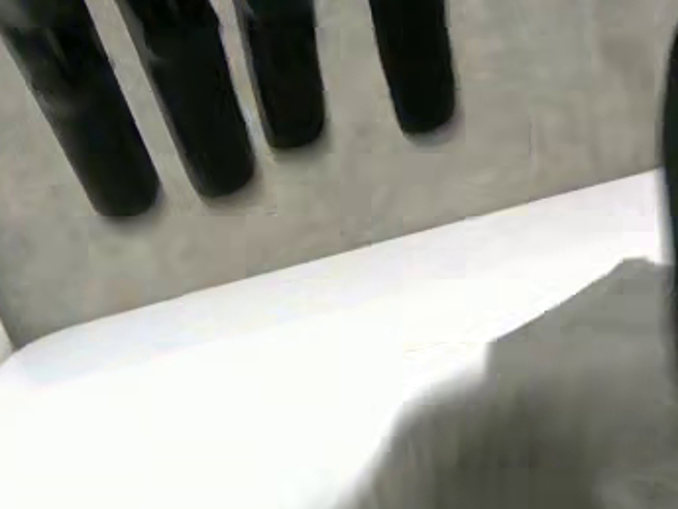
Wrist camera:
the depth at the spot at pixel <362, 417>?
[A] 0.387 m
[B] 0.182 m
[C] 0.565 m
[D] 0.266 m
Answer:
A
How far does the spot at pixel <2, 470> lie from the point of view of this shot?
[A] 0.239 m
[B] 0.125 m
[C] 0.458 m
[D] 0.878 m
Answer:
C
Not the pixel distance, the real one: how far is the spot at pixel <171, 386> from the spot at pixel <246, 270>?
[A] 0.215 m
[B] 0.108 m
[C] 0.431 m
Answer:
A
At what distance from the camera does the spot at pixel <171, 386> appear?
[A] 0.509 m
[B] 3.124 m
[C] 0.932 m
[D] 1.706 m
Answer:
A
Estimate the distance that separates the spot at pixel <2, 470> and the spot at pixel <295, 173>.
[A] 0.213 m
[B] 0.551 m
[C] 0.887 m
[D] 0.343 m
Answer:
D
Distance of the spot at pixel <488, 252> from camera < 0.8 m?
[A] No
[B] Yes
Answer:
B
